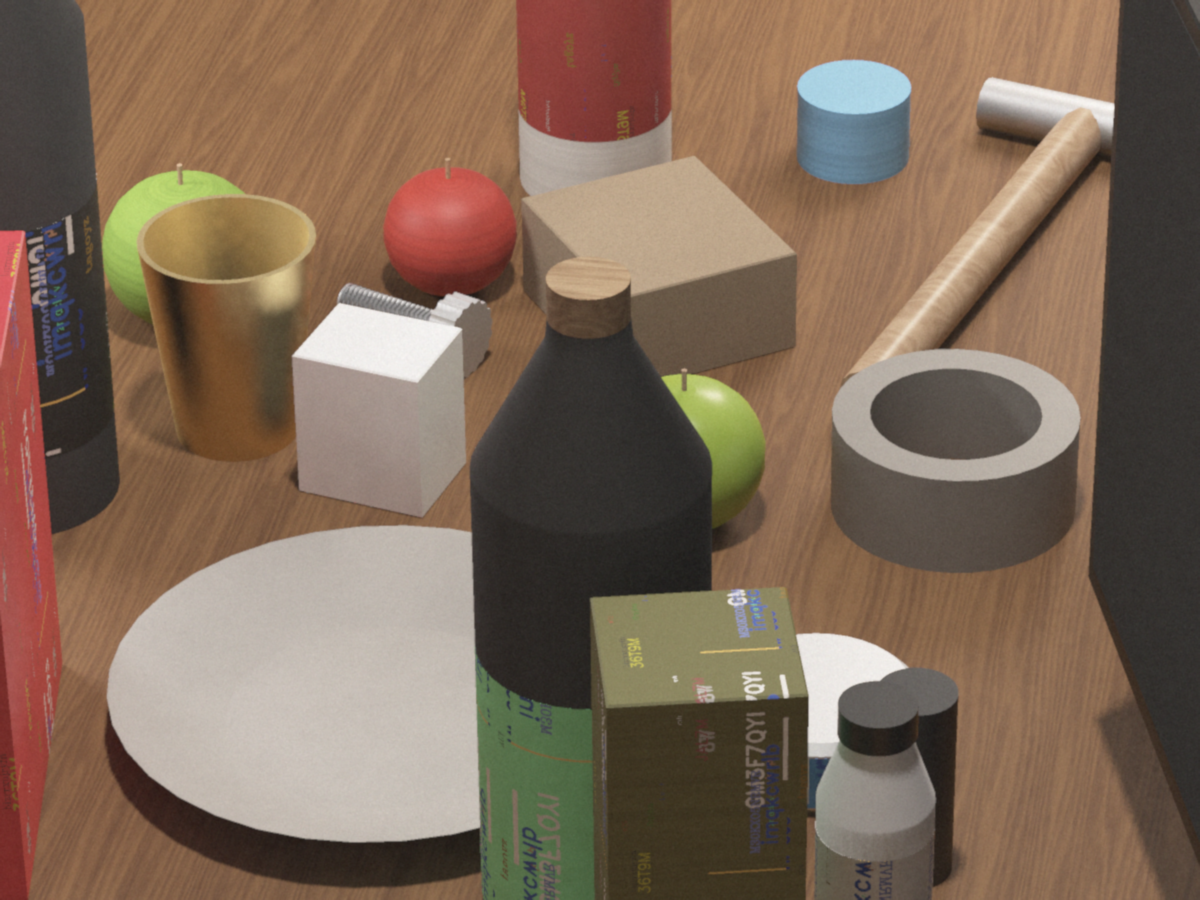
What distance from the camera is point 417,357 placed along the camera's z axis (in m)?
2.080

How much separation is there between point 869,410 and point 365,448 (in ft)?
0.735

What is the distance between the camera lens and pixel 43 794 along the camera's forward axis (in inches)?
76.10

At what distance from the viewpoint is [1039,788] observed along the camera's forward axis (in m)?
1.929

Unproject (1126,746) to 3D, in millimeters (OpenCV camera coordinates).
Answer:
(218, 123, 1953)

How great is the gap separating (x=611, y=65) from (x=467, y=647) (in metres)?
0.392

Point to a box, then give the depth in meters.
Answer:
(379, 409), 2.080 meters

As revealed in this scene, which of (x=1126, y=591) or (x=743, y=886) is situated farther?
(x=1126, y=591)

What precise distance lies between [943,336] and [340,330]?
0.295 metres

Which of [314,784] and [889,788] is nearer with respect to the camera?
[889,788]

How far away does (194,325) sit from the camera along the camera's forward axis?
2097 mm

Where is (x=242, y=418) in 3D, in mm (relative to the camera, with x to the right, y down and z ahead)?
(-161, -14, 2128)

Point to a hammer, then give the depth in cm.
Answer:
(1007, 214), 227.7 cm

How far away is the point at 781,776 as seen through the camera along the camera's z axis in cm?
161.0

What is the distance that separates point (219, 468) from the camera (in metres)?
2.139

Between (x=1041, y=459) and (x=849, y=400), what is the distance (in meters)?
0.095

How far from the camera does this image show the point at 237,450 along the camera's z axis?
2.140 metres

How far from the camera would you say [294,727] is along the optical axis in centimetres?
196.3

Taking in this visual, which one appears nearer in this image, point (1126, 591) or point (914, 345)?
point (1126, 591)
